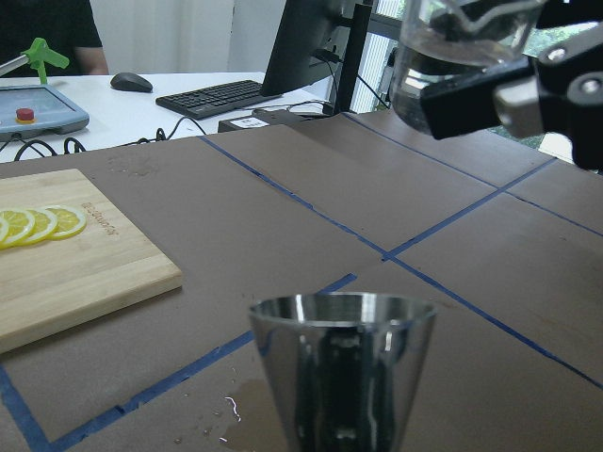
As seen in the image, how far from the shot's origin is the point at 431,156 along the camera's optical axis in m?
0.908

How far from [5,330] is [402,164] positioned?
27.09 inches

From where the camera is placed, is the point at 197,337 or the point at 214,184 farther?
the point at 214,184

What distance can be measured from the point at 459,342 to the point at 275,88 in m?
0.681

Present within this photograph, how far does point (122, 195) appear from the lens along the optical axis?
0.537 m

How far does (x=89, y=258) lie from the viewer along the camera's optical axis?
1.312 feet

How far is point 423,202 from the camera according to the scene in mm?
699

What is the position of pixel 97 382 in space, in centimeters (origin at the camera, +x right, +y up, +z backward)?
(-14.7, -11.1, -31.3)

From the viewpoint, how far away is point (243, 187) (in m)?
0.619

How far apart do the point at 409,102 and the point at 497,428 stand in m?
0.301

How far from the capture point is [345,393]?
97 millimetres

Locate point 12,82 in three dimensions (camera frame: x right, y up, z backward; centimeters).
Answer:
(-70.3, 35.6, -105.9)

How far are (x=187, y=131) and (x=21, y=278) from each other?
0.723 metres

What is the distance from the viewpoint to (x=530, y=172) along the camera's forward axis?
3.124ft

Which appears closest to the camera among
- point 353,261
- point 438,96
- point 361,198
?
point 438,96

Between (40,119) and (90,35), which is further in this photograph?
(90,35)

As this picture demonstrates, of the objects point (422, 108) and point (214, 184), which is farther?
point (214, 184)

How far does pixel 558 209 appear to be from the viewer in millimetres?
796

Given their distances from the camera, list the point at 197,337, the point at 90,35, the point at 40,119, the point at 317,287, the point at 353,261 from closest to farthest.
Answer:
the point at 197,337 → the point at 317,287 → the point at 353,261 → the point at 40,119 → the point at 90,35

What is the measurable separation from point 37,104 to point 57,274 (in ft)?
2.306

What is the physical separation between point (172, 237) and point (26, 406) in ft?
0.743

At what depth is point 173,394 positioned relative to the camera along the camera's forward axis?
0.318 meters

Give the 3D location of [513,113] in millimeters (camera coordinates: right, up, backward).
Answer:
(65, 35, -134)
